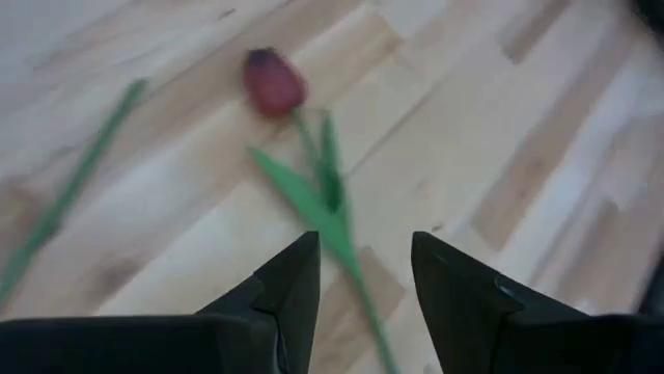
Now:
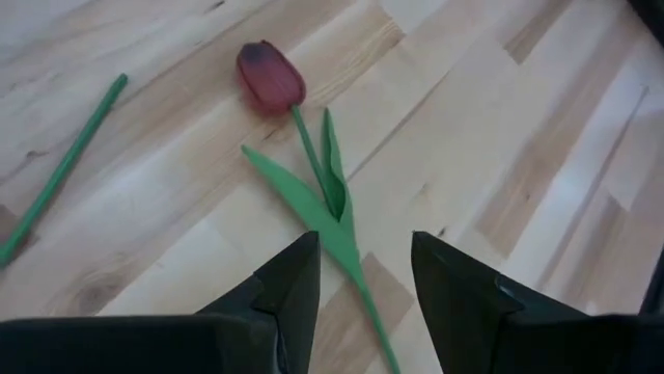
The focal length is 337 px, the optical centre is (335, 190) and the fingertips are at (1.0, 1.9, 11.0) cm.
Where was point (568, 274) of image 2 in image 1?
[561, 269]
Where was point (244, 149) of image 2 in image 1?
[248, 148]
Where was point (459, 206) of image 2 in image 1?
[454, 203]
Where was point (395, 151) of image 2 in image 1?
[393, 150]
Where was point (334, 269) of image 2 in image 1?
[330, 260]
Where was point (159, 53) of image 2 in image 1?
[171, 60]
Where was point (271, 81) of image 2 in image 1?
[274, 86]
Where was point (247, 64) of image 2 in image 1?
[253, 70]
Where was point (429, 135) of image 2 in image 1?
[425, 135]
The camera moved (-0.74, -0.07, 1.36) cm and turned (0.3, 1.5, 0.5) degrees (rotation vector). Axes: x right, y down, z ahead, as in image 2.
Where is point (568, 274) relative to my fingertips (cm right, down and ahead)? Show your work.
In image 1: (561, 269)
Lens distortion: small
Without the rotation = (561, 269) rotated by (-0.3, -1.5, -0.5) degrees = (549, 268)
Disparity in x = 549 - 568 = -19 px
Pixels from centre = 549 - 335 = 214 px
Depth = (focal length * move right - pixels from centre * move ahead) / disparity = (337 * (-0.74) - 214 * 1.36) / (-19) = (-249.38 - 291.04) / (-19) = -540.42 / (-19) = 28.4 cm
Right of the camera ≈ 19.8 cm
Down from the camera ≈ 7.2 cm
Offset = (right, down, depth) - fingertips = (19.8, 7.2, 28.4) - (1.0, 1.9, 11.0) = (18.8, 5.3, 17.4) cm
Between the fingers? no
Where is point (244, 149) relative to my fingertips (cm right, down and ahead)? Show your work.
In image 1: (248, 148)
Lens distortion: small
Without the rotation = (248, 148) rotated by (-0.3, -1.5, -0.5) degrees = (238, 150)
Disparity in x = 238 - 244 = -6 px, too small to triangulate
Depth by eye ≈ 19.8 cm
Right of the camera = (x - centre x) * depth / focal length = (244 - 335) * 19.8 / 337 = -5.3 cm
Down from the camera = (y - centre y) * depth / focal length = (149 - 190) * 19.8 / 337 = -2.4 cm
Offset = (right, down, depth) - fingertips = (-5.3, -2.4, 19.8) - (1.0, 1.9, 11.0) = (-6.3, -4.3, 8.8) cm
Between the fingers? no
